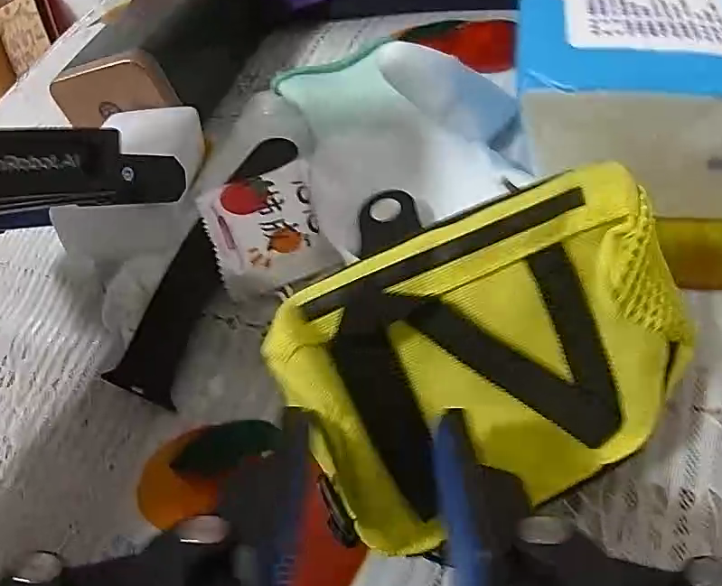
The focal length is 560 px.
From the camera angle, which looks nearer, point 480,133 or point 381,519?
point 381,519

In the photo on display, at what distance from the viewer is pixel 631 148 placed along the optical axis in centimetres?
15.4

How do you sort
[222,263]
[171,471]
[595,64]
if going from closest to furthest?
[595,64] < [171,471] < [222,263]

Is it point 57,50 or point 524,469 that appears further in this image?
point 57,50

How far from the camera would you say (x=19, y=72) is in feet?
2.80

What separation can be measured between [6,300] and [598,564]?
0.30 meters

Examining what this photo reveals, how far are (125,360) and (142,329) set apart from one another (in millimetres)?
14

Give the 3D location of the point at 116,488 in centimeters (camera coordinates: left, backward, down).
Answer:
(8.6, -17.4, 6.9)

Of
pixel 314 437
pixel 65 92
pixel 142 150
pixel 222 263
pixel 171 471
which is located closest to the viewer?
pixel 314 437

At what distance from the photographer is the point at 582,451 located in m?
0.12

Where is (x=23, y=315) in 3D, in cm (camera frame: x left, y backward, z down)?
(17.0, -24.4, 1.2)

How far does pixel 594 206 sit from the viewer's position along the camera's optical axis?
0.12 meters

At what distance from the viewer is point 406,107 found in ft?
0.72

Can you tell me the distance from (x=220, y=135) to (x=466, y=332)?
0.697 feet

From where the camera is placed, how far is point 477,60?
0.26 metres

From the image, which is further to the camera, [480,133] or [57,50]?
[57,50]

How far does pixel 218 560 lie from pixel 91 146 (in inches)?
4.88

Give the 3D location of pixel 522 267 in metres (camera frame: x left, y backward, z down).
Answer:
(-0.035, -0.118, -0.005)

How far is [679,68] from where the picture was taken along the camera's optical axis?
136 millimetres

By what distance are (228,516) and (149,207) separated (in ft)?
0.54

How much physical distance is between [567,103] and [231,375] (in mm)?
141

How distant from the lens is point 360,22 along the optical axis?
31.3 centimetres

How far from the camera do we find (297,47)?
314 millimetres
